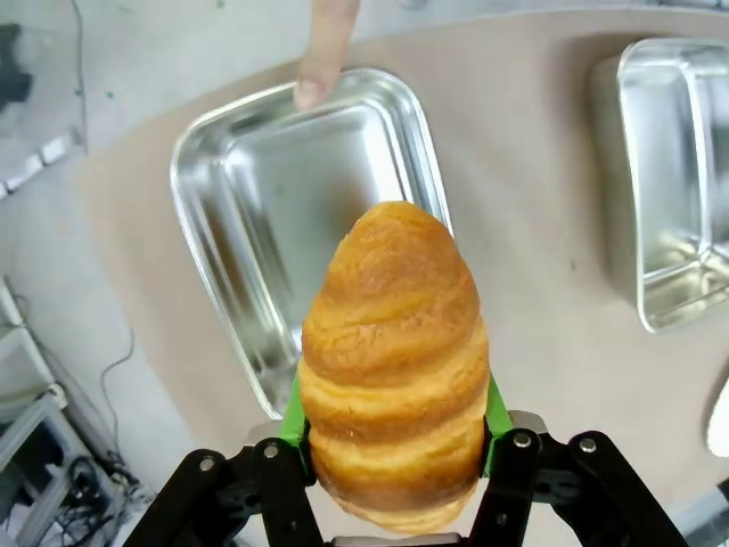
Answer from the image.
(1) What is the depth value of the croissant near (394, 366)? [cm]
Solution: It's about 9.8cm away.
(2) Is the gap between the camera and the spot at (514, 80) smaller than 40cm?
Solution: yes
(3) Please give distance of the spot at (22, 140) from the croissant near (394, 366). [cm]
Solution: Somewhere around 157.7cm.
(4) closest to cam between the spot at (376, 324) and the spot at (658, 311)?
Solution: Pretty sure it's the spot at (376, 324).
